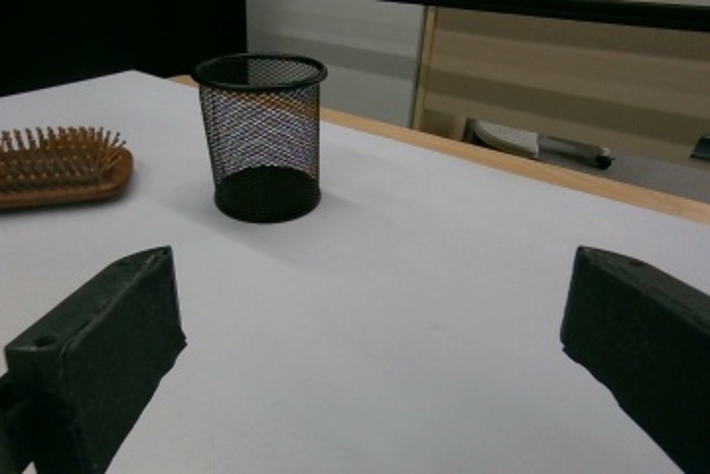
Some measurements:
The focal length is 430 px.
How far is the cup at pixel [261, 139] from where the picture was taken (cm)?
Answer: 27.6 cm
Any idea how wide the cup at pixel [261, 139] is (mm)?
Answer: 75 mm
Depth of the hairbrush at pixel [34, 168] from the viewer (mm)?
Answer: 321 mm
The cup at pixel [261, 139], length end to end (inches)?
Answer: 4.9 in
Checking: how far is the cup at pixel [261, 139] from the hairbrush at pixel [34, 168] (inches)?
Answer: 7.3 in
